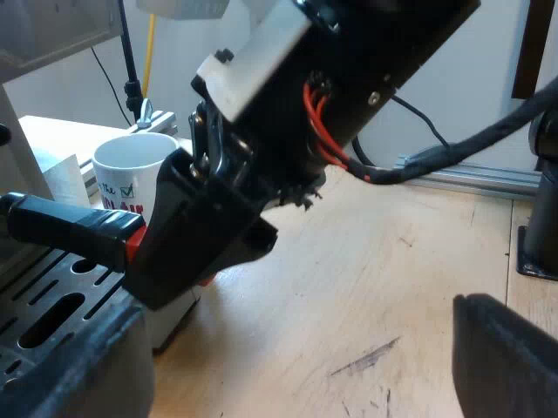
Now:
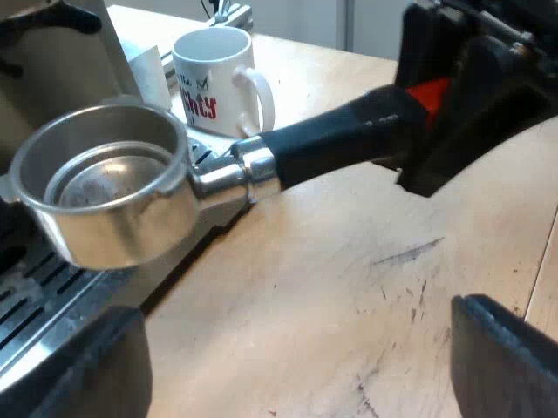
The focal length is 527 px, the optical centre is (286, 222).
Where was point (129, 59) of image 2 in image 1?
[44, 169]
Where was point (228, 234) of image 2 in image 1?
[165, 355]
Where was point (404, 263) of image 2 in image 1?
[363, 371]
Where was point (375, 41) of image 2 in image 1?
hidden
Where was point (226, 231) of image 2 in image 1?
[162, 351]
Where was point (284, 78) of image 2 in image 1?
hidden
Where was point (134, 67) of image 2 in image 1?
[49, 176]
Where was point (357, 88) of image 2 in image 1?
hidden
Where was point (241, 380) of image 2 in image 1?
out of view
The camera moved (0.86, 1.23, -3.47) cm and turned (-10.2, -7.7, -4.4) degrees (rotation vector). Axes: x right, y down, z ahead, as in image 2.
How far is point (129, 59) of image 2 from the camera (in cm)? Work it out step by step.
Same point in image 1: (44, 169)
Lens distortion: small
Corrected for the turn = (44, 169) rotated by (10.2, 7.7, 4.4) degrees = (126, 61)
Disparity in x = 126 − 129 = -3 px, too small to triangulate
Depth ≈ 53.5 cm
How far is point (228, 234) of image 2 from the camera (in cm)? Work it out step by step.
Same point in image 1: (165, 355)
Lens distortion: small
Corrected for the turn = (165, 355) rotated by (10.2, 7.7, 4.4) degrees = (234, 250)
Disparity in y = 250 − 234 = 16 px
Pixels from centre = 250 − 222 = 28 px
Depth = (focal length × move down − pixels from centre × move ahead) ÷ disparity = (527 × 1.23 − 28 × (-3.47)) ÷ 16 = (648.21 − (-97.16)) ÷ 16 = 745.37 ÷ 16 = 46.6 cm
